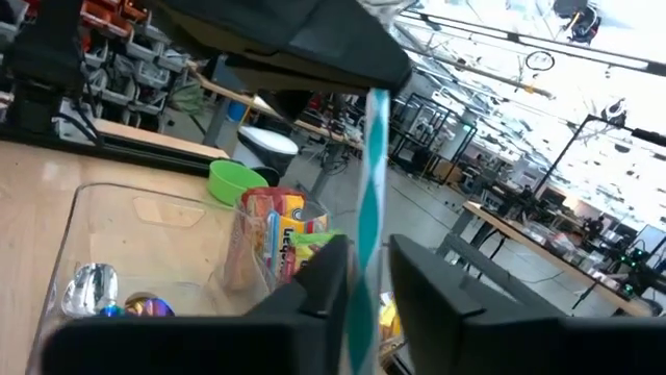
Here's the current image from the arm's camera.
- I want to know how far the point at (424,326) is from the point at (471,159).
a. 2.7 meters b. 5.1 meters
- b. 5.1 meters
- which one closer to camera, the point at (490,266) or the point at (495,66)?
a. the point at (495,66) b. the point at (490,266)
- b. the point at (490,266)
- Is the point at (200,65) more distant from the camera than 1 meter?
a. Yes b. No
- a. Yes
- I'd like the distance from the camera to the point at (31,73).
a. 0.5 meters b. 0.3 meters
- a. 0.5 meters
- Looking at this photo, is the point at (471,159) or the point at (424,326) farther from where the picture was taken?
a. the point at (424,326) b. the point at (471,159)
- b. the point at (471,159)
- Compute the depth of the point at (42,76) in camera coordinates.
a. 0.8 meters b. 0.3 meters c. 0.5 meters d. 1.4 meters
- c. 0.5 meters
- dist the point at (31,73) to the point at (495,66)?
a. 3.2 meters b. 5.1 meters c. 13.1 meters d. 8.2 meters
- b. 5.1 meters
